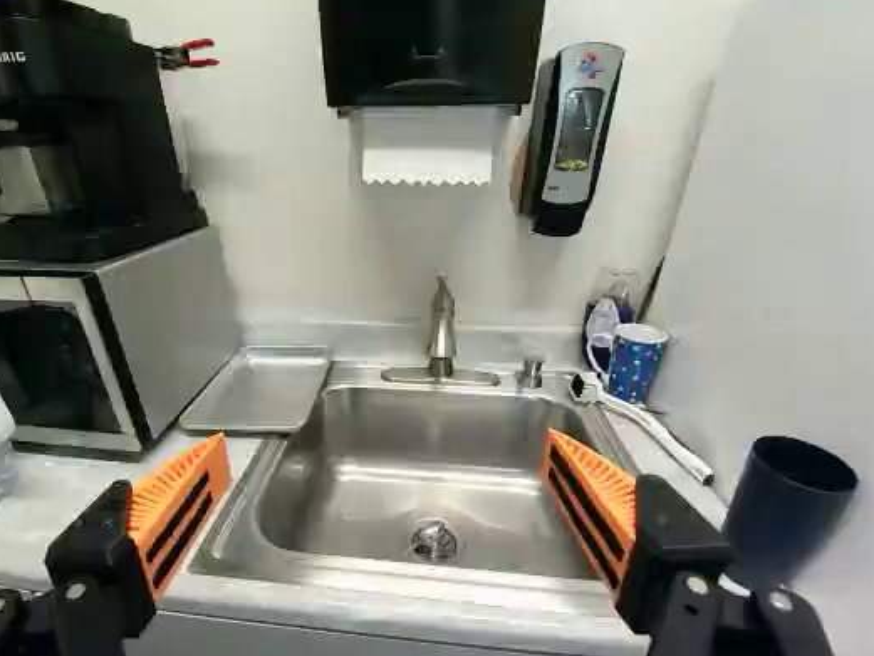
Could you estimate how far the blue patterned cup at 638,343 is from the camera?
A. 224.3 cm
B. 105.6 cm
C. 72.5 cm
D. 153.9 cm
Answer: C.
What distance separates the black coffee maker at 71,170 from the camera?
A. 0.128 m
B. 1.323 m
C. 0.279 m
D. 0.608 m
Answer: D.
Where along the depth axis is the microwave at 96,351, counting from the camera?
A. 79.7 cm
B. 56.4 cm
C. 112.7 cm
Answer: B.
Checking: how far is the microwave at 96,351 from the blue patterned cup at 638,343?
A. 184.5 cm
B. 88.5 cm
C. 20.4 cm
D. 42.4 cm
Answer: B.
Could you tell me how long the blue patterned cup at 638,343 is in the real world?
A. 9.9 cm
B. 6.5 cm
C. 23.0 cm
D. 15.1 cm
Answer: D.
